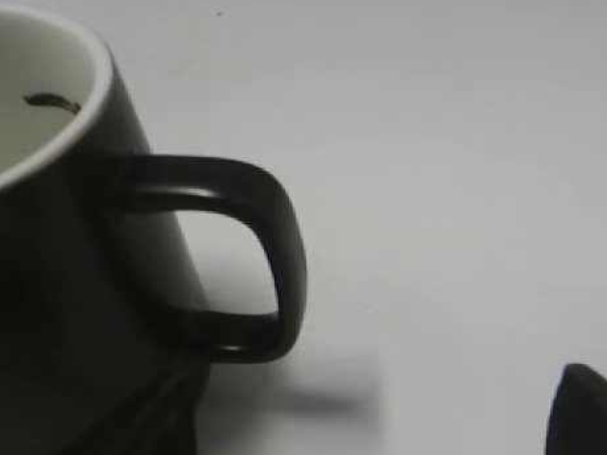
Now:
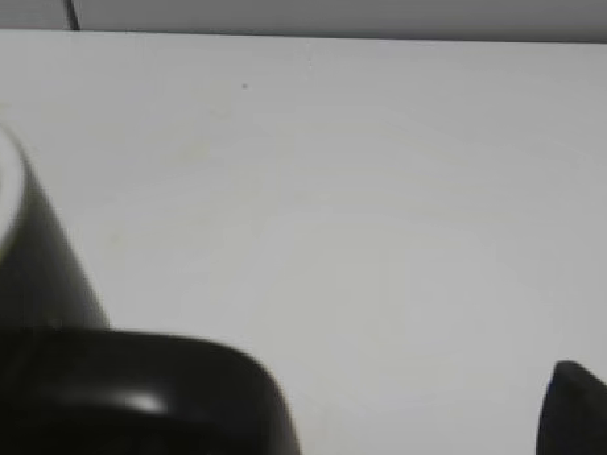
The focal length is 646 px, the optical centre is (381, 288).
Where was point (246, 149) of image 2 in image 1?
[224, 76]
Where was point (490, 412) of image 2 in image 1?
[431, 260]
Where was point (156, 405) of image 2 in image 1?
[212, 194]
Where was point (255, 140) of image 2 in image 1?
[232, 68]
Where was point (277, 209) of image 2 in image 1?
[256, 122]
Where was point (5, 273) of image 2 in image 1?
[113, 118]
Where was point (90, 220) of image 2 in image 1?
hidden
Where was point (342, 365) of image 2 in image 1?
[318, 235]
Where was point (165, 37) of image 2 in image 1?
out of view
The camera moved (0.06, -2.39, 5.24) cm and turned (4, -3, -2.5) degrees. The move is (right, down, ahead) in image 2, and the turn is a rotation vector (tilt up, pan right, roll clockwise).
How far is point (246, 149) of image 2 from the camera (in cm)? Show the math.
Same point in image 1: (224, 76)
Lens distortion: small
Without the rotation = (224, 76) rotated by (-4, 3, 2.5) degrees = (270, 121)
Shift in y = 121 - 149 = -28 px
Pixels from centre = 121 - 288 = -167 px
Depth = (focal length · move down - pixels from centre · move ahead) / shift = (646 · (-2.39) - (-167) · 5.24) / (-28) = (-1543.94 - (-875.08)) / (-28) = -668.86 / (-28) = 23.9 cm
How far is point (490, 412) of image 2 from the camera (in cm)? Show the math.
Same point in image 1: (431, 260)
Lens distortion: small
Without the rotation = (431, 260) rotated by (-4, 3, 2.5) degrees = (465, 308)
Shift in y = 308 - 412 = -104 px
Pixels from centre = 308 - 288 = 20 px
Depth = (focal length · move down - pixels from centre · move ahead) / shift = (646 · (-2.39) - 20 · 5.24) / (-104) = (-1543.94 - 104.8) / (-104) = -1648.74 / (-104) = 15.9 cm
